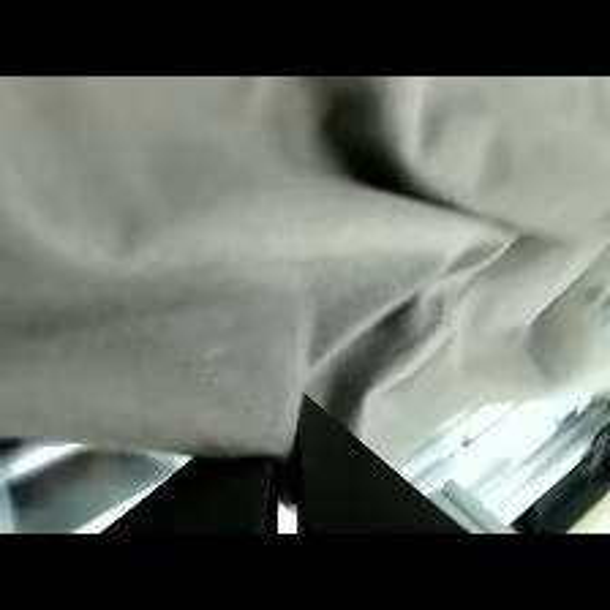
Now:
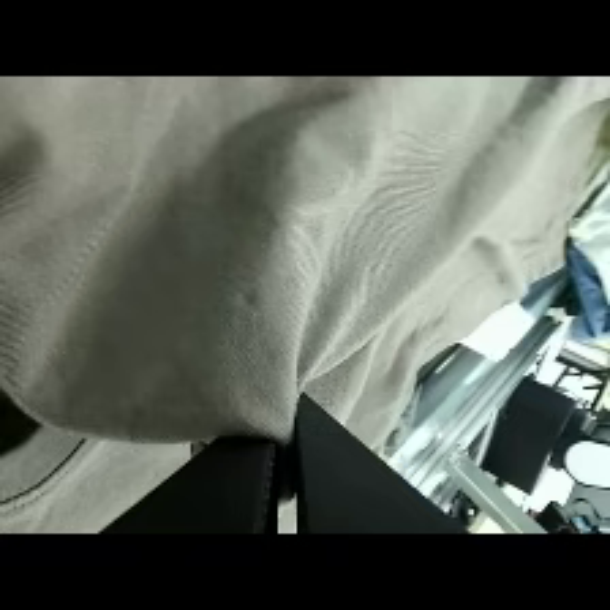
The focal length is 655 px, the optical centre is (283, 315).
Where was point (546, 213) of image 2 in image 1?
out of view
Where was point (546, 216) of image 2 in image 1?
out of view
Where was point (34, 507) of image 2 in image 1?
out of view
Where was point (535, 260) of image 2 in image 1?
out of view
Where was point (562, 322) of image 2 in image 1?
out of view
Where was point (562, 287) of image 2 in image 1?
out of view
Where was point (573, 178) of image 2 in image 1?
out of view
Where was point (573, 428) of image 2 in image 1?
out of view
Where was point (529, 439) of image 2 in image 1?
out of view
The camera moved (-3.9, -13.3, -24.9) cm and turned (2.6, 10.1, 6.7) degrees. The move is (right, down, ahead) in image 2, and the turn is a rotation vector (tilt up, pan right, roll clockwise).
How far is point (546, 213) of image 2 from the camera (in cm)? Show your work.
Same point in image 1: out of view, so can't triangulate
Estimated depth ≈ 61.4 cm
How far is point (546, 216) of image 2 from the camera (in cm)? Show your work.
Same point in image 1: out of view, so can't triangulate
Estimated depth ≈ 62.0 cm
